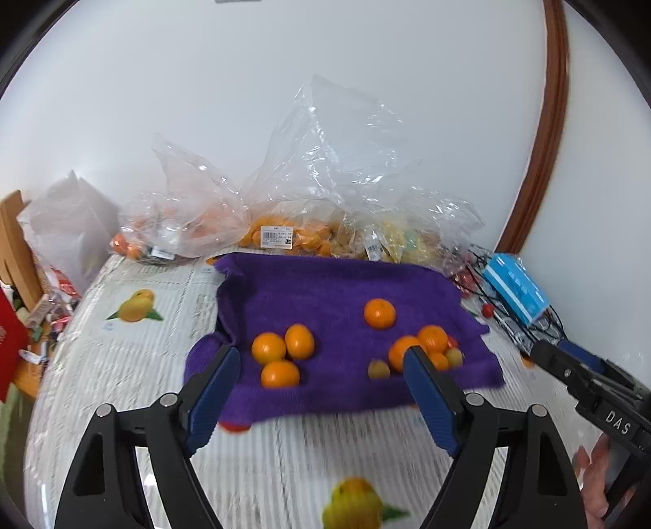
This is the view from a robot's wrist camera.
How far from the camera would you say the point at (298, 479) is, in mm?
163
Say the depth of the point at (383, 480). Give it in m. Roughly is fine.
0.17
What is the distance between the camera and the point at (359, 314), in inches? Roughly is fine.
13
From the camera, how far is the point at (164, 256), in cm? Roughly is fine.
32
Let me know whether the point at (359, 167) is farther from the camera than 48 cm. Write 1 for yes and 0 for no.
0
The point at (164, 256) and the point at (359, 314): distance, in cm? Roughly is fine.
29
